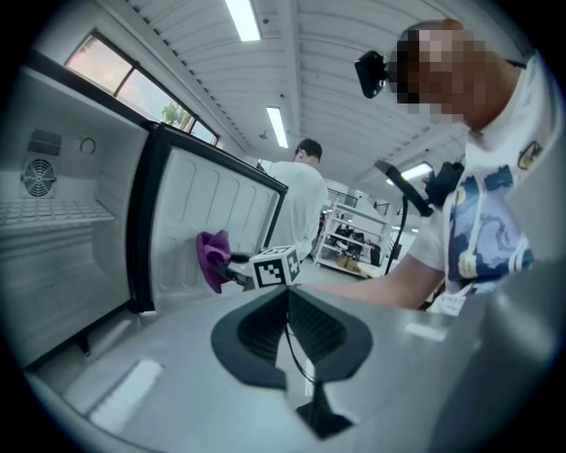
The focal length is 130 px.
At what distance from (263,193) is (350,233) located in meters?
3.697

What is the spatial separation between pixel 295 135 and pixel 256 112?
0.853 m

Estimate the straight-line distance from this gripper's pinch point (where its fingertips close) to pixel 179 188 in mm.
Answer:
251

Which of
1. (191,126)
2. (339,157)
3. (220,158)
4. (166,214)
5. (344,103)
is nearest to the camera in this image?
(166,214)

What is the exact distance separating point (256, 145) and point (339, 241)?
138.50 inches

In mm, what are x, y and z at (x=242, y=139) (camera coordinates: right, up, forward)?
(-1099, 2172, 3117)

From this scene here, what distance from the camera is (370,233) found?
134.89 inches

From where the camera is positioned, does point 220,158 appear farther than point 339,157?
No

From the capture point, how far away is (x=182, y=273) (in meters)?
0.254

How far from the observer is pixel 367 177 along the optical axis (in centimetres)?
277.6

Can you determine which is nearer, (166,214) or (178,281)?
(166,214)

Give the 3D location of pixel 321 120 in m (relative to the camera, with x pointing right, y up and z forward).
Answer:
(0.585, 1.606, 1.792)

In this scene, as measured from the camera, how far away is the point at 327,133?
6.713 feet

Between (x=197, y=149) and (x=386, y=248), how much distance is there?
4.434 metres

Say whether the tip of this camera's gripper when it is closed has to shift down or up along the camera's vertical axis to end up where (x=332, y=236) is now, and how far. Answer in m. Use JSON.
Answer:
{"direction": "down", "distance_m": 0.357}

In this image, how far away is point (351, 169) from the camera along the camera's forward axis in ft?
9.928

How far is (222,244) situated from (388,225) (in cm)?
440.4

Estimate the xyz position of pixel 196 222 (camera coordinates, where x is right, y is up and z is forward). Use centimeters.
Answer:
(-18.5, -0.2, 25.3)

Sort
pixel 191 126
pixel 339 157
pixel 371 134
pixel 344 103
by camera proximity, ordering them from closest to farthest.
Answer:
pixel 344 103, pixel 371 134, pixel 191 126, pixel 339 157

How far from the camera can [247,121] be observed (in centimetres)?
235.9

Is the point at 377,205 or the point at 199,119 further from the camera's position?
the point at 377,205

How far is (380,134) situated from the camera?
1552mm

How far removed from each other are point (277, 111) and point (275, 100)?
1.342 ft

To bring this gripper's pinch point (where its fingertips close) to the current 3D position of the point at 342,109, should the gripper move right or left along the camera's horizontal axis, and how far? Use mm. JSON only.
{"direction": "right", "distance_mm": 775}

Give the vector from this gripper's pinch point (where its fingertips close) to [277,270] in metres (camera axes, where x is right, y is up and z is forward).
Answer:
(-0.020, -0.029, 0.110)

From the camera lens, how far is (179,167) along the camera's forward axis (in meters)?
0.195

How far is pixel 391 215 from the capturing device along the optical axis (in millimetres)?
3364
